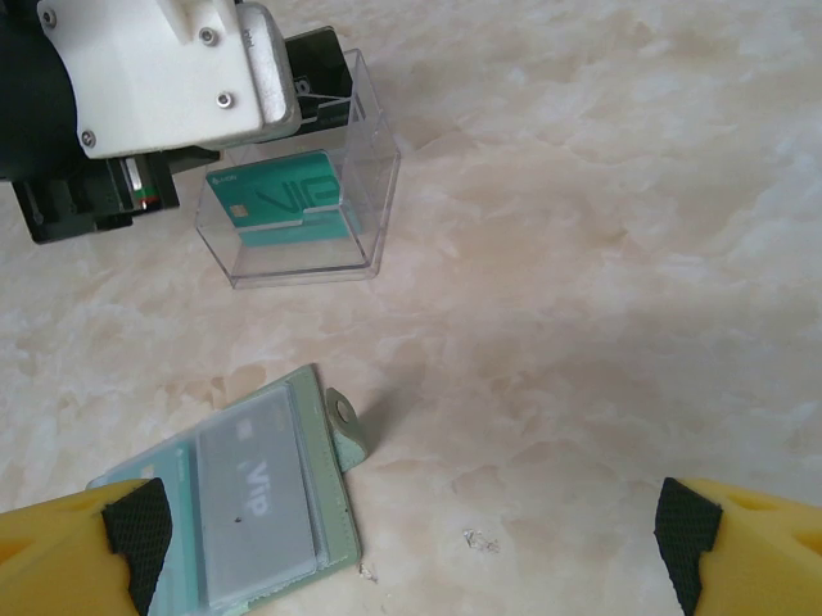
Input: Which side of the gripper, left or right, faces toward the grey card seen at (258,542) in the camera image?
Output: left
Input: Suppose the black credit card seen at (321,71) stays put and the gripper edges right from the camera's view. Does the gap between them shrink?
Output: no
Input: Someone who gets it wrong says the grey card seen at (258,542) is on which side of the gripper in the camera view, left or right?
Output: right
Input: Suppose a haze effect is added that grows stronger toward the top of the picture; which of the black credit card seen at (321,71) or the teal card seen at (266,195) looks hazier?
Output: the black credit card
